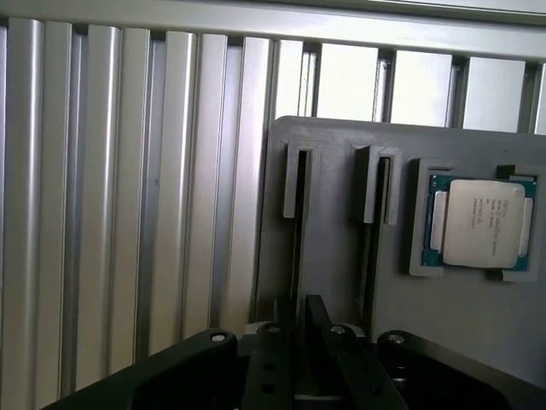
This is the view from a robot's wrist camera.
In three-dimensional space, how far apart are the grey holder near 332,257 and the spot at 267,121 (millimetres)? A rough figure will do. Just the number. 80
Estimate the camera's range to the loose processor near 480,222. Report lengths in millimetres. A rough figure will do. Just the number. 161
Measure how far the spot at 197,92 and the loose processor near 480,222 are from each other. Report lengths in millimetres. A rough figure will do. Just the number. 158
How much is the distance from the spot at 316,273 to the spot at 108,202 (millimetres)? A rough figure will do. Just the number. 118
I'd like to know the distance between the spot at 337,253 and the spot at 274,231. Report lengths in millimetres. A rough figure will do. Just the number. 35
